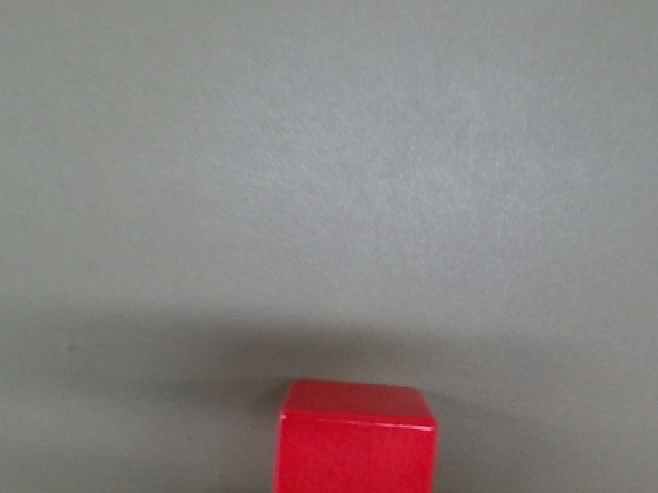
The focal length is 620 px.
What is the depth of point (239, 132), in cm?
21.8
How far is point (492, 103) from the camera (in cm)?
22.0
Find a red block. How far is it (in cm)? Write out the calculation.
Position in the image: (354, 472)
Edges: (274, 468), (432, 480)
Size in the image = √((432 − 274)² + (480 − 468)²) = 158 px
Real size ≈ 4.7 cm
Depth = focal length × real size / size in the image = 620 × 4.7 / 158 = 18.4 cm
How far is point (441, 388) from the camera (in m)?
0.23
